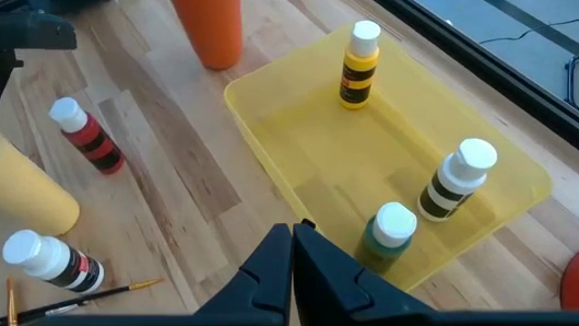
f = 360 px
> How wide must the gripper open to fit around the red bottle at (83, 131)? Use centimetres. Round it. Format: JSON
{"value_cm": 3}
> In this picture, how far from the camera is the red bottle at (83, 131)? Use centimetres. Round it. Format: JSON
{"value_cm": 35}
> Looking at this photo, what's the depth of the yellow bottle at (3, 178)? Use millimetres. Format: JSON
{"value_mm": 288}
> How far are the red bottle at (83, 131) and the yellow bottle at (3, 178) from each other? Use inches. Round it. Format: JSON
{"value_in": 3}
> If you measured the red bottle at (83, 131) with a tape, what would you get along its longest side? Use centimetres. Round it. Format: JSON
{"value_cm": 10}
